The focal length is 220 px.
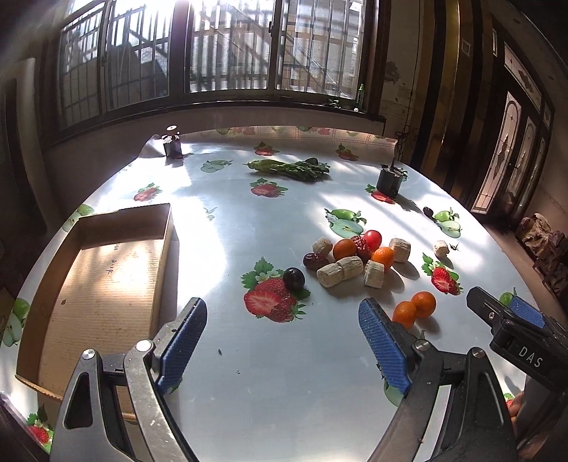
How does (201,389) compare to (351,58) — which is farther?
(351,58)

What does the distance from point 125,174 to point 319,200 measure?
52.1 cm

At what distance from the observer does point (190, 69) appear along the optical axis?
1.012 meters

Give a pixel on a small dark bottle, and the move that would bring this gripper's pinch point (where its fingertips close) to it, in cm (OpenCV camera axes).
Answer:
(172, 144), offset (-34.3, -33.0, 44.0)

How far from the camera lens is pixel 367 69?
1.054 metres

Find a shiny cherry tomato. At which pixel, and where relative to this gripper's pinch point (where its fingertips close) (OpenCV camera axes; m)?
(373,237), offset (0.134, -0.038, 0.175)

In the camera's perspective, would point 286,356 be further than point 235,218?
No

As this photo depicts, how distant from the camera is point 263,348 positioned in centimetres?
19.3

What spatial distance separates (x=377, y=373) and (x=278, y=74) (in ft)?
4.970

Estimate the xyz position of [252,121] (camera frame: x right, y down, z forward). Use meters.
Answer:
(-0.187, -0.712, 1.168)

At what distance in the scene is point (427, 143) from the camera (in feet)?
3.715

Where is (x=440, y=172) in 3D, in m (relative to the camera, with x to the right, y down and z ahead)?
(1.054, -0.446, 1.134)

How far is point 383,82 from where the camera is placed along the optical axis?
105.8cm

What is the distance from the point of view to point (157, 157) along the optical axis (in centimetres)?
58.8

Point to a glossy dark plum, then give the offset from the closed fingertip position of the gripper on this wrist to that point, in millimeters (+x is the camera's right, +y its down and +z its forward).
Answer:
[294,279], offset (12, 10, 113)

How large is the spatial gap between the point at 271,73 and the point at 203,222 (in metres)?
1.268

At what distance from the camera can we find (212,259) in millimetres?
279

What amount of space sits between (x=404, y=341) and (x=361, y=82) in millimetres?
1608

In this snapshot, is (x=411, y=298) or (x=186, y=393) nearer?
(x=186, y=393)

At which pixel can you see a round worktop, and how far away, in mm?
(284,373), 174 mm

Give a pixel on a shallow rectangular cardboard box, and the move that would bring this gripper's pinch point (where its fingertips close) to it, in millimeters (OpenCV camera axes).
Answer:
[103, 284], offset (-242, 26, 85)

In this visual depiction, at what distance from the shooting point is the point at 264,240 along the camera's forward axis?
317 millimetres
